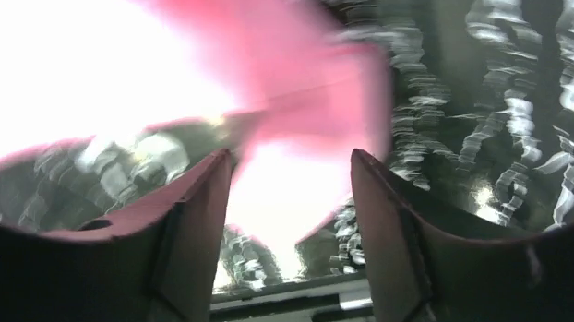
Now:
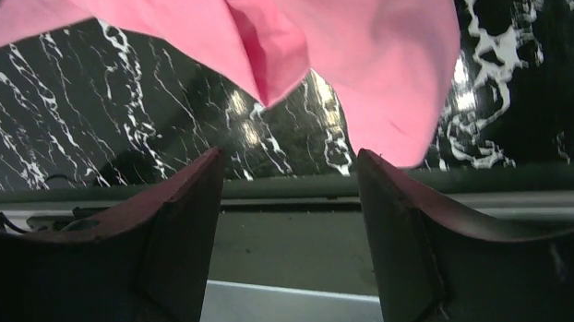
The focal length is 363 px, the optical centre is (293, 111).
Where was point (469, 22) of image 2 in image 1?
hidden
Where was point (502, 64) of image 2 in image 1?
hidden
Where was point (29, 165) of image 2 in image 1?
out of view
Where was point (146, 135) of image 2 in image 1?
hidden
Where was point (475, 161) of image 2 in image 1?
hidden
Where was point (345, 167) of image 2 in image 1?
[260, 281]
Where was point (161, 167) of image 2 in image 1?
hidden
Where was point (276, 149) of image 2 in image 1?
hidden
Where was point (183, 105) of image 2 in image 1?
hidden
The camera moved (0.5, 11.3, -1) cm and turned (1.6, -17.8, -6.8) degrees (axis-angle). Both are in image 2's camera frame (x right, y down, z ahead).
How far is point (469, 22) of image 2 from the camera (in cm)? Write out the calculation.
Same point in image 1: hidden, so can't triangulate
Depth by eye: about 23.6 cm
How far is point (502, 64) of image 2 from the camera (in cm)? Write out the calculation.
Same point in image 1: hidden, so can't triangulate
Depth by eye: about 24.1 cm
